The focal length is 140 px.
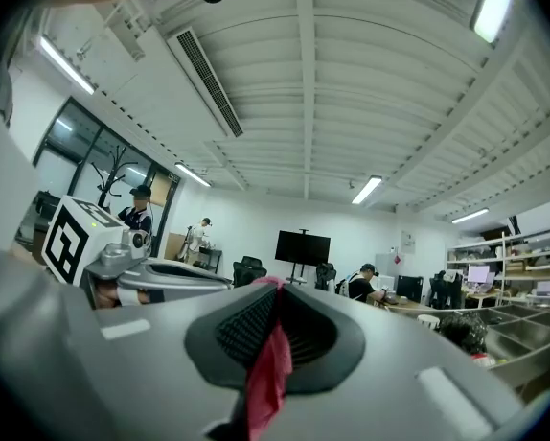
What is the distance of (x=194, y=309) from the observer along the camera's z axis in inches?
2.39

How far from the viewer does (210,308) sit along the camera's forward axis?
6.5cm

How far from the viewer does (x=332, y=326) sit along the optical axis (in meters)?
0.061

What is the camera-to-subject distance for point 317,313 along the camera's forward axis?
0.235ft

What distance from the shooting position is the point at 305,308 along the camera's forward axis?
0.081 metres

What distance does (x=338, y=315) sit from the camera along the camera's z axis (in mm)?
64
